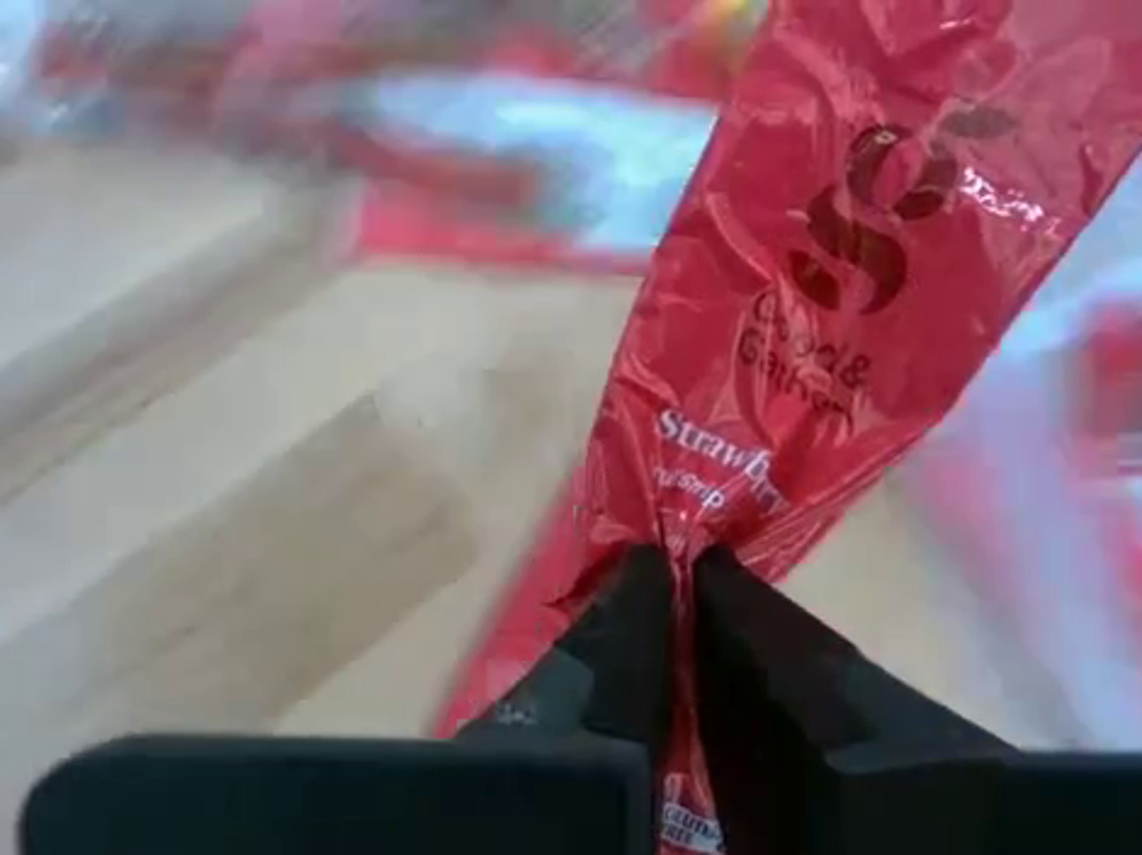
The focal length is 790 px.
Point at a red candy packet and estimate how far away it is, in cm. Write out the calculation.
Pixel: (931, 132)
Endpoints: (656, 257), (930, 423)
Size in the image = sqrt((930 - 656)^2 + (423 - 257)^2) = 320 px
True size ≈ 4.5 cm
Distance from the camera = focal length * true size / size in the image = 790 * 4.5 / 320 = 11.1 cm
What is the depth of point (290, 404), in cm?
17.4
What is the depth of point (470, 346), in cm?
18.8
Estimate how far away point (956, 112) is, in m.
0.11
